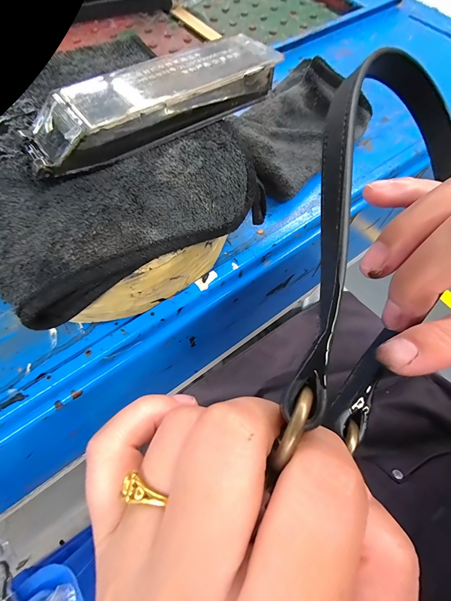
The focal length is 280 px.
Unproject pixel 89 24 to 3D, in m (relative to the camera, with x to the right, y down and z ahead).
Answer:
(-0.182, -0.369, 0.376)

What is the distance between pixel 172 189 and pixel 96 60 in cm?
13.5

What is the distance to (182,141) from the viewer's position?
158 millimetres

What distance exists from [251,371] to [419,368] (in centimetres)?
36.7

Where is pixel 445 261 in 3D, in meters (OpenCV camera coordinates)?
(0.073, -0.013, 0.094)

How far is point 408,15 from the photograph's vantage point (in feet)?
1.194

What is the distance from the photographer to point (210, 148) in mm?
157

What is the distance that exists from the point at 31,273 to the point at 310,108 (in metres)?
0.256

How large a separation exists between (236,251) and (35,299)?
0.431ft

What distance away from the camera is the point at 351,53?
0.325 meters

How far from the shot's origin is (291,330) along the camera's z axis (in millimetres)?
455

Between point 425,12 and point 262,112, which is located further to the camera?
point 425,12

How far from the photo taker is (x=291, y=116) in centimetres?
24.1

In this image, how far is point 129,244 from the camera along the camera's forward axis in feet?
0.431

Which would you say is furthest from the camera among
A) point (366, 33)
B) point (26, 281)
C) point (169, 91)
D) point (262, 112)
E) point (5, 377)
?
point (366, 33)

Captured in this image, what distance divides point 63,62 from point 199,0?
0.335 m

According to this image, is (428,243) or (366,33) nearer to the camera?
(428,243)

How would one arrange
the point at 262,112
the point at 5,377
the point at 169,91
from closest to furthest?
1. the point at 169,91
2. the point at 5,377
3. the point at 262,112

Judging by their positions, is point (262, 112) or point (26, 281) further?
point (262, 112)

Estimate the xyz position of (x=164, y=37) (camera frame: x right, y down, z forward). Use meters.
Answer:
(-0.080, -0.346, 0.370)

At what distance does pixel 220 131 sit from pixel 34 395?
180 mm

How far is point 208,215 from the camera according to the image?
146mm

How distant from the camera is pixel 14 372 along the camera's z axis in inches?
6.71
